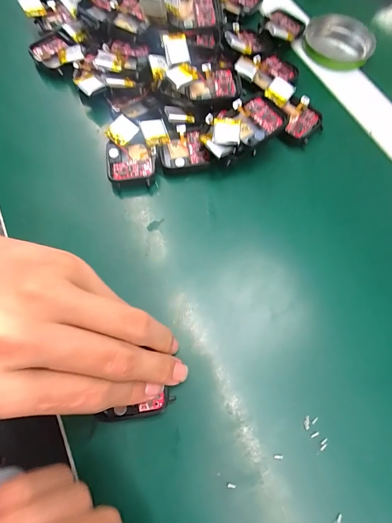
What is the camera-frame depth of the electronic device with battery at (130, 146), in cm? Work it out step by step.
Edge pixels: (122, 114), (122, 183)
Real size across the line of sight: about 5.4 cm
Apparent size = 183 - 114 = 69 px
Focal length: about 290 px
Depth = focal length * real size / apparent size = 290 * 5.4 / 69 = 22.7 cm
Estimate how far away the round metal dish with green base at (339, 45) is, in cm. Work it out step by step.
Edge pixels: (302, 42), (376, 42)
Real size across the line of sight: about 7.3 cm
Apparent size = 376 - 302 = 74 px
Depth = focal length * real size / apparent size = 290 * 7.3 / 74 = 28.6 cm
